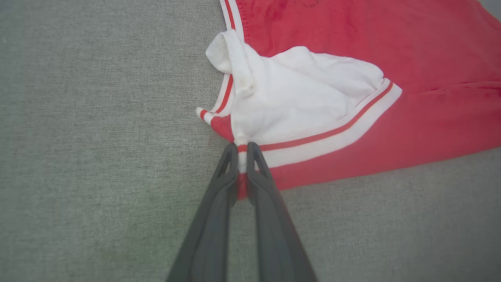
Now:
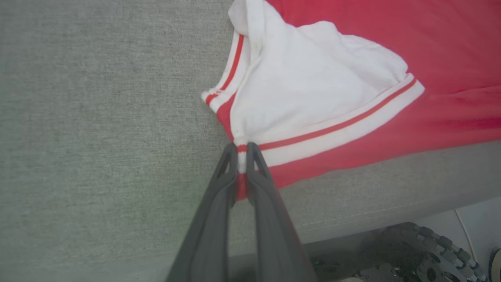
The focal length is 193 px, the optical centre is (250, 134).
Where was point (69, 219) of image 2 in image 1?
out of view
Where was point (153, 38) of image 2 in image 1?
[170, 160]
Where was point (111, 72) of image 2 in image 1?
[127, 202]
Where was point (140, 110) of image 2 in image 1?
[157, 243]
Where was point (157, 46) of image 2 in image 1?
[174, 168]
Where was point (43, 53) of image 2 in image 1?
[55, 183]
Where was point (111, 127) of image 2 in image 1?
[127, 265]
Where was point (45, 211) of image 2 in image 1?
out of view
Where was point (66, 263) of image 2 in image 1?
out of view
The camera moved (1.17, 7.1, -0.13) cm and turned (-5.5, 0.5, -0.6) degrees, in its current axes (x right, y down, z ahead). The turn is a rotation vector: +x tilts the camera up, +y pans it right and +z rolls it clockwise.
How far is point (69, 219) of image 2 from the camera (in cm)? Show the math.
Same point in image 1: out of view, so can't triangulate
Estimated depth ≈ 11.1 cm
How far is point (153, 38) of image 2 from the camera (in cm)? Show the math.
Same point in image 1: (170, 160)
Lens distortion: small
With the camera's turn undone = (170, 160) rotated by (5.5, -0.5, 0.6) degrees = (169, 141)
Disparity in y = 141 - 38 = 103 px
Pixels from centre = 141 - 134 = 7 px
Depth = (focal length × move down - pixels from centre × move ahead) / disparity = (193 × 7.1 - 7 × (-0.13)) / 103 = (1370.3 - (-0.91)) / 103 = 1371.21 / 103 = 13.3 cm
